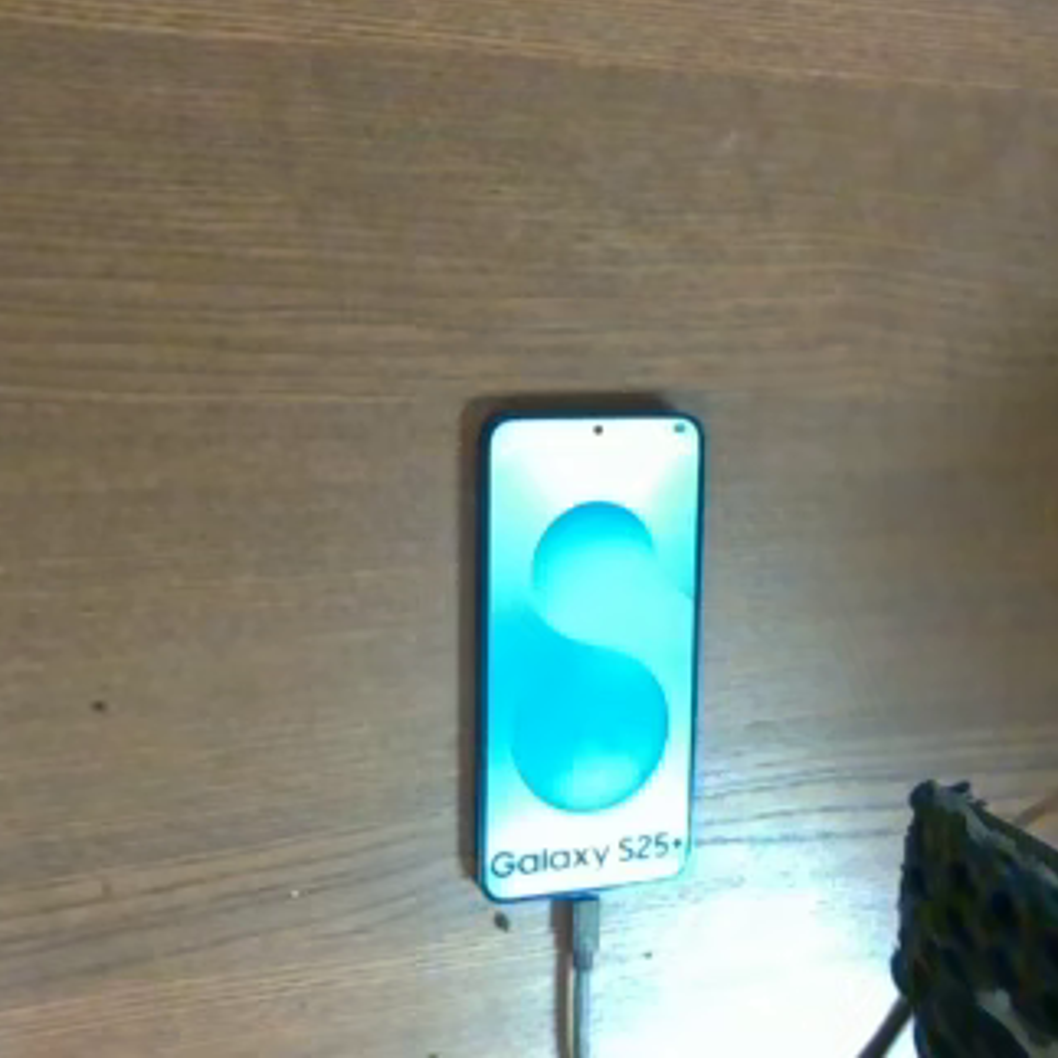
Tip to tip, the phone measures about 156 mm.
